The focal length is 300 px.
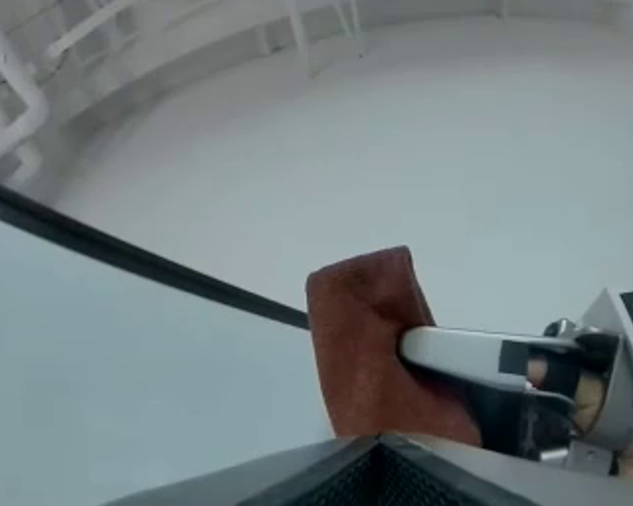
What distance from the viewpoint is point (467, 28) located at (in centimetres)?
138.4

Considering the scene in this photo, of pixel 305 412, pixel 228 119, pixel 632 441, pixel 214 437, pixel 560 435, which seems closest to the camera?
pixel 632 441

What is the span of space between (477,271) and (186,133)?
1.291 meters

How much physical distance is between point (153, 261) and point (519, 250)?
650mm

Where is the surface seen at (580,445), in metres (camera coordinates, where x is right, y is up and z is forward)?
(0.131, -0.096, 0.095)

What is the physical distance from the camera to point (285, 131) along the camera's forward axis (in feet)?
3.446

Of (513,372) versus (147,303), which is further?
(147,303)

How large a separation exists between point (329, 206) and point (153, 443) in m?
0.684

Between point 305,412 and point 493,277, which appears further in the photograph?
point 493,277

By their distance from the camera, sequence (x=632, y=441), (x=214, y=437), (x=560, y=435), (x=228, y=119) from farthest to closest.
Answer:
1. (x=228, y=119)
2. (x=214, y=437)
3. (x=560, y=435)
4. (x=632, y=441)

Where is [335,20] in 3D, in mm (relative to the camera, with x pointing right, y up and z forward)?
(64, 1423, 1618)

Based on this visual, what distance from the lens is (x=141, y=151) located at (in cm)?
133.5

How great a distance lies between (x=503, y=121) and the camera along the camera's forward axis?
81.4 cm

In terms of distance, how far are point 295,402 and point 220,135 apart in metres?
1.174

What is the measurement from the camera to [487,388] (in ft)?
0.470

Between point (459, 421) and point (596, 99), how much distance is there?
4.519 ft

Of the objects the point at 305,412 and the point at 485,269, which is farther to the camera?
the point at 485,269

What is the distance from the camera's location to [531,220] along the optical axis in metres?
0.585

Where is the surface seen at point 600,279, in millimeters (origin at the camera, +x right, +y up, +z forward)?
(590, -41, 456)

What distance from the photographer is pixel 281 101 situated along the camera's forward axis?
1.206 m

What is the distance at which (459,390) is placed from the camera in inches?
5.93

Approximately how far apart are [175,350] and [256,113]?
1.211 m

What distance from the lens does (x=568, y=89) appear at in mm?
861
